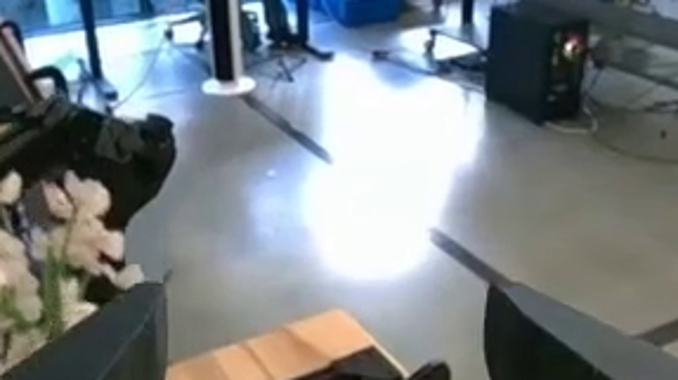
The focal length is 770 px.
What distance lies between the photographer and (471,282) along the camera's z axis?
2.669 metres

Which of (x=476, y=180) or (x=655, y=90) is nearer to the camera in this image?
(x=476, y=180)

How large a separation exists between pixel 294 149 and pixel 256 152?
0.592 ft

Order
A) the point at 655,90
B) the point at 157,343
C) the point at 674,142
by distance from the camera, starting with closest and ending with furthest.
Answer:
the point at 157,343, the point at 674,142, the point at 655,90

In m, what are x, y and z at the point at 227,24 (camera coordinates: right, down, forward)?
(-0.649, -0.956, 4.412)

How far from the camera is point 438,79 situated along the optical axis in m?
4.493

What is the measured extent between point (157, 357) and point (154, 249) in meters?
2.887

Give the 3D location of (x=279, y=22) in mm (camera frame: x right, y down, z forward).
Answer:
(-401, -1112, 5091)

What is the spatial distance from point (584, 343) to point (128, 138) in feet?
2.022

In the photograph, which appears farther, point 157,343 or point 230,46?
point 230,46

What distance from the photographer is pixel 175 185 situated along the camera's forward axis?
336.3 centimetres

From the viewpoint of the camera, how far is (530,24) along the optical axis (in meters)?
3.774

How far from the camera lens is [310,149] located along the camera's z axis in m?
3.669

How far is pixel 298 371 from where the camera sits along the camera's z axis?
892 mm

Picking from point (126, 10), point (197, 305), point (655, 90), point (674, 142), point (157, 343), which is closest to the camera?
point (157, 343)

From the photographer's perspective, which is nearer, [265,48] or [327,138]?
[327,138]

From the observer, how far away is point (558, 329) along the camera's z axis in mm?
90

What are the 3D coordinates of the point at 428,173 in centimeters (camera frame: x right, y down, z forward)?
(38.2, -7.3, 340.3)

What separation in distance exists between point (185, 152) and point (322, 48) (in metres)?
1.718

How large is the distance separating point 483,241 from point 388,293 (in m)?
0.489

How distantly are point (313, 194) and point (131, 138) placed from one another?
2582 mm

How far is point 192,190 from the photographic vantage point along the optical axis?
10.876 ft

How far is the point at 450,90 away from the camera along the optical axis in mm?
4292
